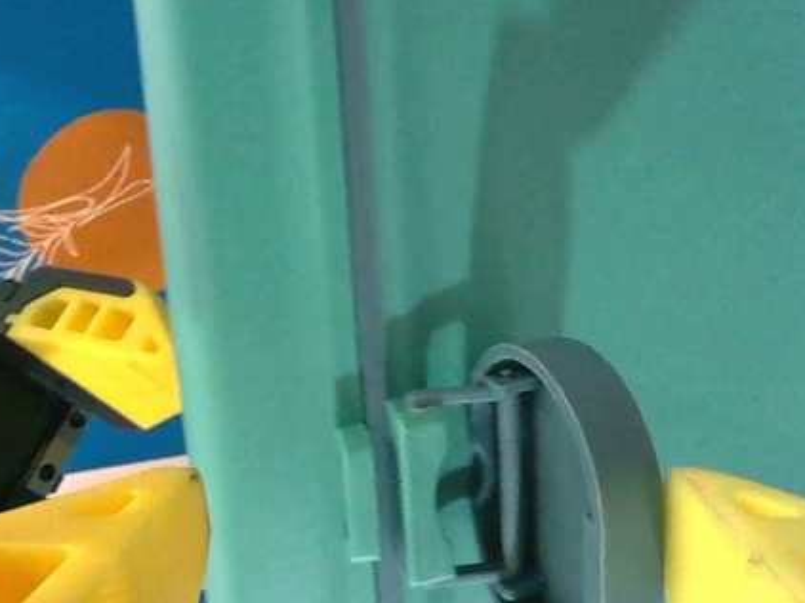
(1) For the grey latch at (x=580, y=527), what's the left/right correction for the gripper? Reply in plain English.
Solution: Centering the tool tip on the grey latch at (x=580, y=527) calls for a sideways translation of 1.9 centimetres right.
